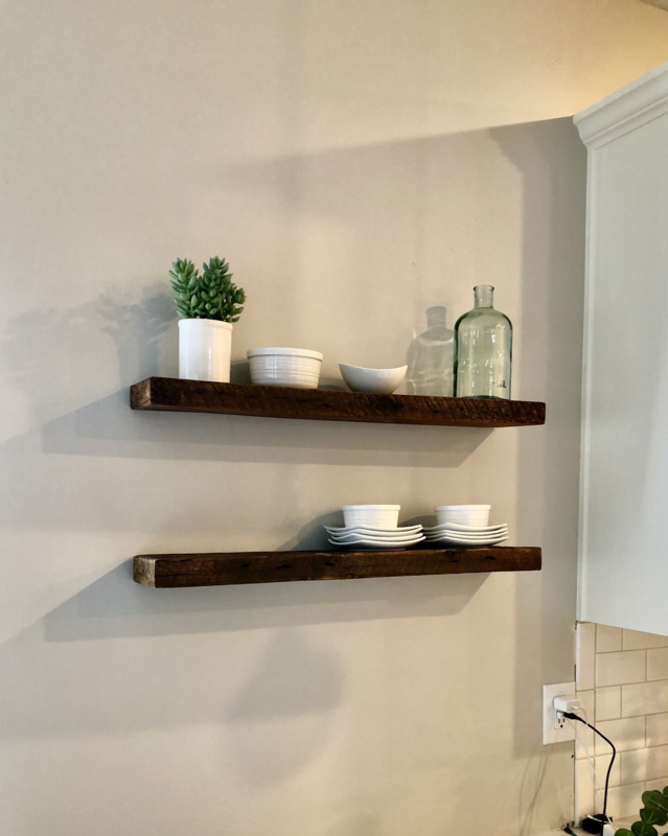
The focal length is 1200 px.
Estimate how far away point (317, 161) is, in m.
2.375
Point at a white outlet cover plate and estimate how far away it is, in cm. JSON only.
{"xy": [551, 714], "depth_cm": 255.8}
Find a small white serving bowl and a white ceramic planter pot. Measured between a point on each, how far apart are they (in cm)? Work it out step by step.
Small white serving bowl: pixel (284, 367), depth: about 219.4 cm
White ceramic planter pot: pixel (205, 350), depth: about 213.8 cm
Difference in the image plane: about 14.2 cm
Depth difference = 219.4 - 213.8 = 5.6 cm
Distance = sqrt(difference in the image plane^2 + depth difference^2) = sqrt(14.2^2 + 5.6^2) = 15.3 cm
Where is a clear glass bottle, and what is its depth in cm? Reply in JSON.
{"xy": [483, 350], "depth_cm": 242.8}
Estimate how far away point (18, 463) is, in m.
2.111
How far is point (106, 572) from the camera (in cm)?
216.1
